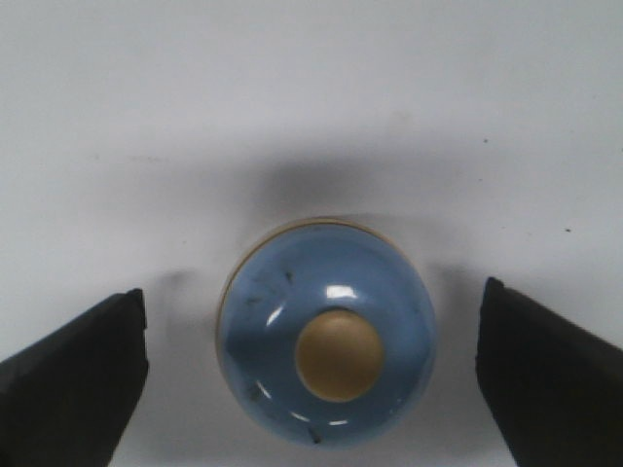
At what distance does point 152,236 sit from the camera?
0.150 meters

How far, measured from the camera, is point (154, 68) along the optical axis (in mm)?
154

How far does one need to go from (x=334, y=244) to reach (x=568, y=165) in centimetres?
9.5

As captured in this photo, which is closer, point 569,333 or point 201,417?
point 569,333

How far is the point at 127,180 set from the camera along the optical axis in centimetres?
15.1

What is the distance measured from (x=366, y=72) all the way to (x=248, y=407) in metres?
0.109

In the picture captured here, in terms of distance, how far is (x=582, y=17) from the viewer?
0.168 meters

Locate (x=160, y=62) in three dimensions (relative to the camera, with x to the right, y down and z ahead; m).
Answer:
(-0.049, -0.048, 0.154)

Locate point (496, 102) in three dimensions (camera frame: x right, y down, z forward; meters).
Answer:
(0.063, -0.037, 0.163)

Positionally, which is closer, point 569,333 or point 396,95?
point 569,333

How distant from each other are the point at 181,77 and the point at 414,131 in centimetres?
7.8

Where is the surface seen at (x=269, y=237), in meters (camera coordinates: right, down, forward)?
(-0.013, 0.008, 0.143)

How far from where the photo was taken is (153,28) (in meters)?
0.155

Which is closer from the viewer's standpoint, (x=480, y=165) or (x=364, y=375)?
(x=364, y=375)

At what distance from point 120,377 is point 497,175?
0.128 meters

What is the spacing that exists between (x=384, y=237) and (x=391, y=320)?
0.045 m

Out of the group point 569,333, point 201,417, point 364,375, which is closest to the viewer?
point 569,333

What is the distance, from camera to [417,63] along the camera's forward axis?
0.531 ft

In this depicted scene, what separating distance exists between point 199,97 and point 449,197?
0.089 m

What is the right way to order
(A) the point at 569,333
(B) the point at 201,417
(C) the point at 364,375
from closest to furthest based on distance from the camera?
(A) the point at 569,333 → (C) the point at 364,375 → (B) the point at 201,417

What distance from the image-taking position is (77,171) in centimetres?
15.0

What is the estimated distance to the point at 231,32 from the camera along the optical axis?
15.7 cm

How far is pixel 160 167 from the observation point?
152mm
